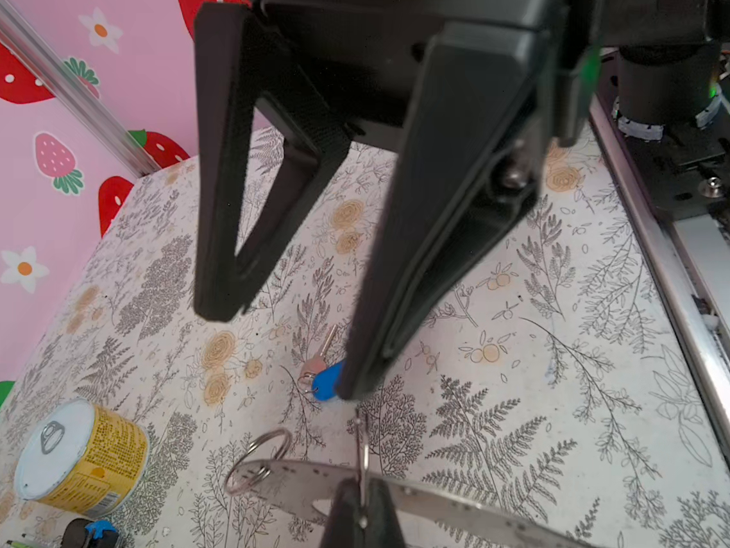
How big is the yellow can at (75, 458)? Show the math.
Physical size: about 9.7 cm
Edges: (28, 440), (137, 482)
Apparent size = sqrt((137 - 28)^2 + (482 - 440)^2) = 117 px
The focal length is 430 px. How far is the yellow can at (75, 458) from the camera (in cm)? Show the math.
Depth = focal length * physical size / apparent size = 430 * 9.7 / 117 = 35.6 cm
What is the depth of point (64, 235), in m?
0.685
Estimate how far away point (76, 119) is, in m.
0.744
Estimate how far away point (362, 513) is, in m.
0.081
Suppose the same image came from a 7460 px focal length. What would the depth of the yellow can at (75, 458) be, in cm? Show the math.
Depth = focal length * physical size / apparent size = 7460 * 9.7 / 117 = 618.5 cm
